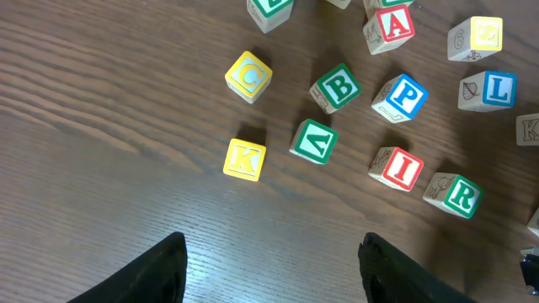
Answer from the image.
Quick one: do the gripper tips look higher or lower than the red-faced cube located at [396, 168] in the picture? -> In the picture, the gripper tips appear lower than the red-faced cube located at [396, 168].
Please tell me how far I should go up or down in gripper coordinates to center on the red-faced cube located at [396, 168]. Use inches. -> It's 1.7 in down in the gripper's frame.
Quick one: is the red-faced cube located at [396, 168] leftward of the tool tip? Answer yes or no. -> No.
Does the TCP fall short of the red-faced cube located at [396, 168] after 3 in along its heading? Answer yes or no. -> Yes.
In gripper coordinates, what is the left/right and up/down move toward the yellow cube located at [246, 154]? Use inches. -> Shift 0.8 in to the left and 1.1 in down.
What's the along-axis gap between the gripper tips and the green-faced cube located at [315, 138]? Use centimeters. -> Approx. 14.1 cm.
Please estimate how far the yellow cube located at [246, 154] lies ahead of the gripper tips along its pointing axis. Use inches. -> 5.2 in more.
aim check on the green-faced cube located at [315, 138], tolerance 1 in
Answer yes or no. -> No.
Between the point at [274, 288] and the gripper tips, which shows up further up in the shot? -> The gripper tips are further up in the shot.
